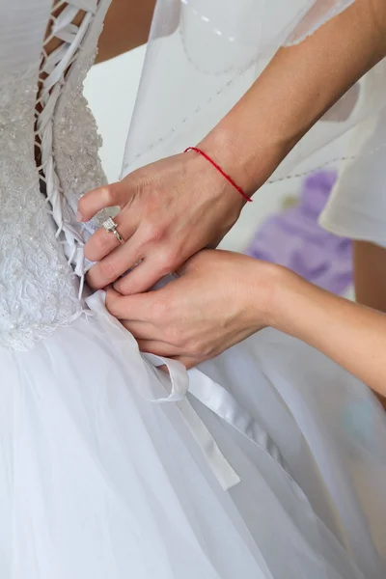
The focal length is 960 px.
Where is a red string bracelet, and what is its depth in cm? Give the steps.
Position in the image: (220, 171)
Opposite edges: (188, 147), (251, 200)
Apparent size = sqrt((251 - 188)^2 + (200 - 147)^2) = 82 px
Actual size ≈ 6.1 cm
Depth = focal length * actual size / apparent size = 960 * 6.1 / 82 = 71.4 cm
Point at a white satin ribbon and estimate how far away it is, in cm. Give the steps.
Position in the image: (206, 398)
Opposite edges: (92, 295), (296, 486)
Apparent size = sqrt((296 - 92)^2 + (486 - 295)^2) = 279 px
Actual size ≈ 21.1 cm
Depth = focal length * actual size / apparent size = 960 * 21.1 / 279 = 72.6 cm
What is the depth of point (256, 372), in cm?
81.2
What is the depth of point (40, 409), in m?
0.664
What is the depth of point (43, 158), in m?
0.679
